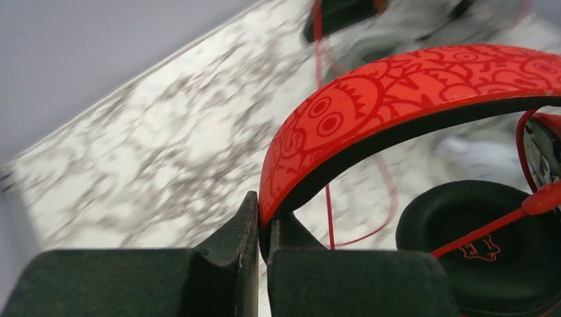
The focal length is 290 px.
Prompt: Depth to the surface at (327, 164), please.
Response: approx. 9.6 centimeters

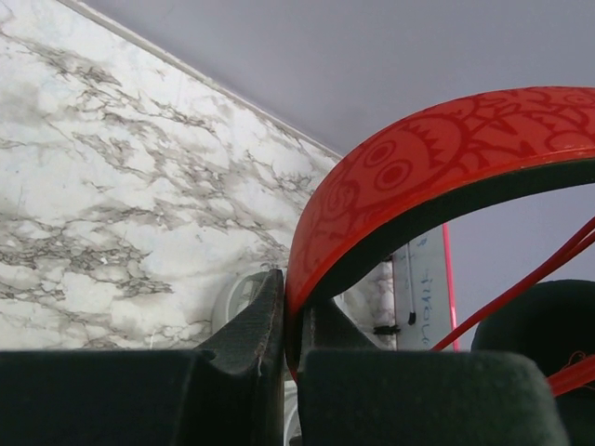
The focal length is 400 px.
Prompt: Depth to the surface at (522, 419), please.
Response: approx. 2.9 centimeters

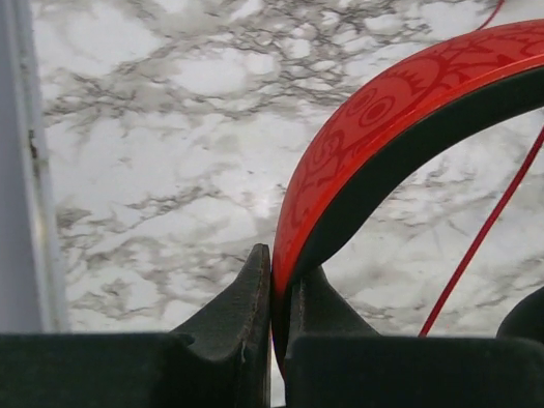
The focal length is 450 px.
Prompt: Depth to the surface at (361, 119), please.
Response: approx. 10.1 centimeters

